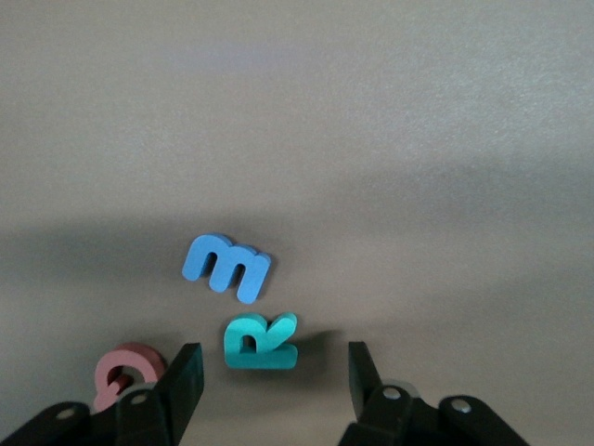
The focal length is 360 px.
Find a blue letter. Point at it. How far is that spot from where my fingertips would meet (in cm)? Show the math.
Where the fingertips would meet: pixel (275, 355), depth ≈ 16.4 cm
Blue letter: pixel (232, 255), depth ≈ 16.0 cm
Ahead = object depth - fingertip depth = 16.0 - 16.4 = -0.4 cm
Right of the fingertips ≈ -1.9 cm
Down from the fingertips ≈ -4.6 cm
Straight-line distance = √(ahead² + right² + down²) = √((-0.4)² + (-1.9)² + (-4.6)²) = 5.0 cm
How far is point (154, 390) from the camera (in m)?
0.115
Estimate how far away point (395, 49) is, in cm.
15.2
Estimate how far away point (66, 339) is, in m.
0.180
